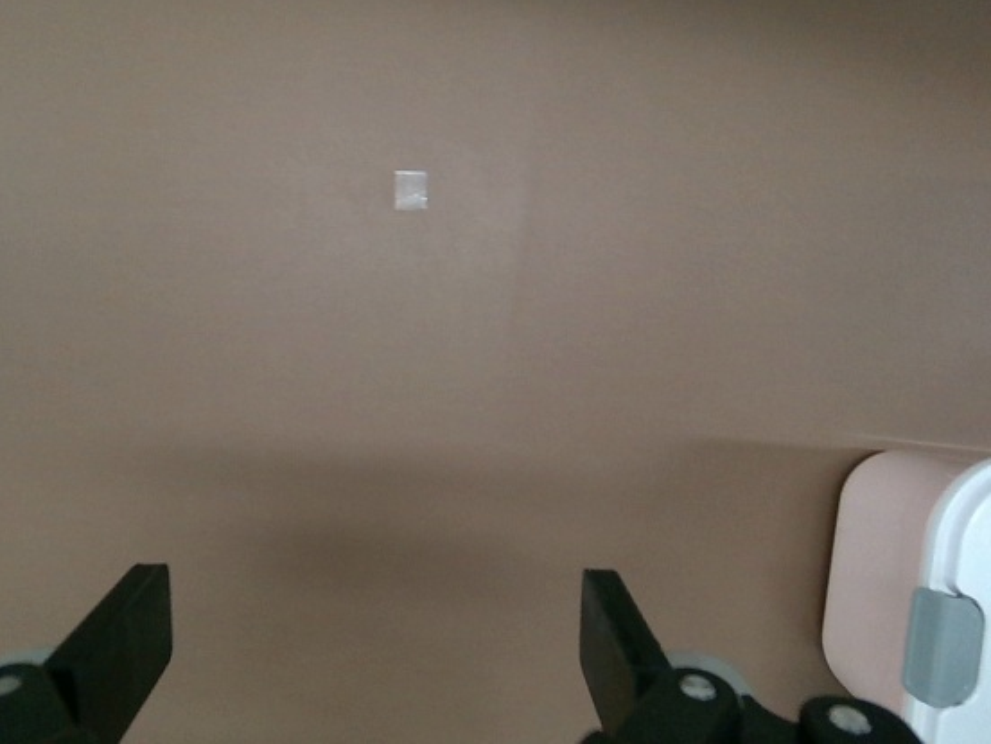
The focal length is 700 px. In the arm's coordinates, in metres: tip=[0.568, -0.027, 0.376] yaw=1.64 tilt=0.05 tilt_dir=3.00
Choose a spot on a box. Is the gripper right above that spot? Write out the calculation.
Box: at (955, 565)
Where the gripper would land: (404, 386)
Error right in the picture ≈ 0.314 m
Error up in the picture ≈ -0.091 m
Picture right, in the arm's axes = (cos(yaw), sin(yaw)) = (cos(1.64), sin(1.64)) = (-0.069, 0.998)
Picture up, in the arm's axes = (-sin(yaw), cos(yaw)) = (-0.998, -0.069)
Move = error right × picture right + error up × picture up = 0.314 × (-0.069, 0.998) + (-0.091) × (-0.998, -0.069) = (0.069, 0.320) m
New position = tip + move = (0.568, -0.027) + (0.069, 0.320) = (0.637, 0.293) m
Distance to move = √(0.069² + 0.320²) = 0.327 m
Lined up (within 0.02 m)? 0.327 ≥ 0.02, so no
